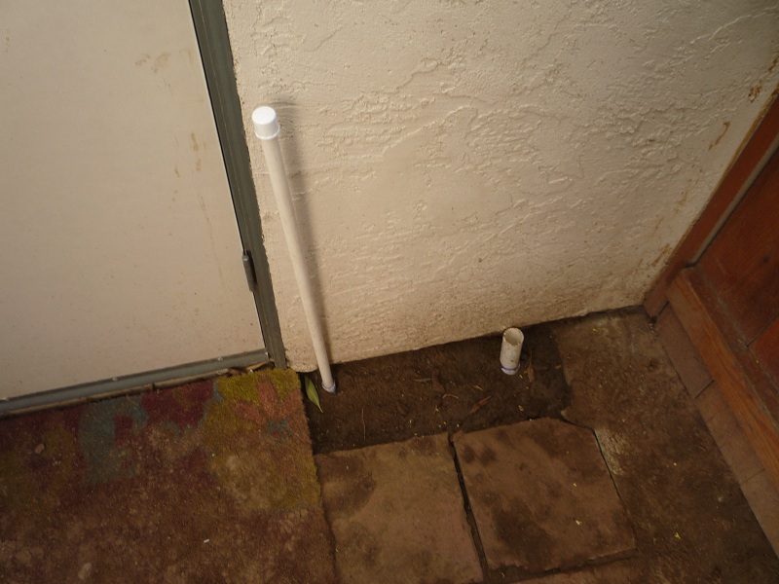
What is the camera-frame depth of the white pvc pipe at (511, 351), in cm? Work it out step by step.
Edges: (515, 327), (506, 374)
Real size across the view ≈ 10.4 cm
Size in pixels = √((515 - 506)² + (374 - 327)²) = 48 px
Focal length ≈ 670 px
Distance from the camera = focal length · real size / size in pixels = 670 · 10.4 / 48 = 145.2 cm
